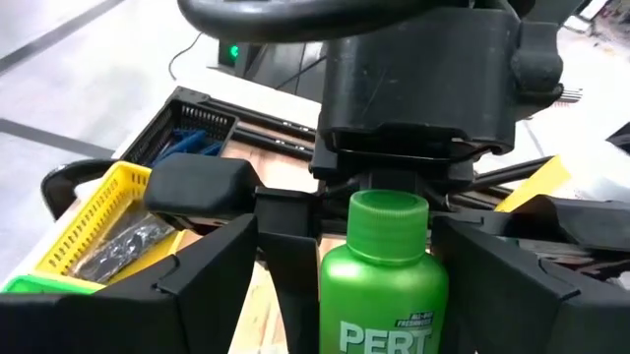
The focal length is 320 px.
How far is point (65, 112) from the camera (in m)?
1.47
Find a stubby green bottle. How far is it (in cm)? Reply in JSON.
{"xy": [384, 289], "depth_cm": 8.3}
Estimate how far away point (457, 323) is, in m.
0.10
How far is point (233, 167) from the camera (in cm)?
12.2
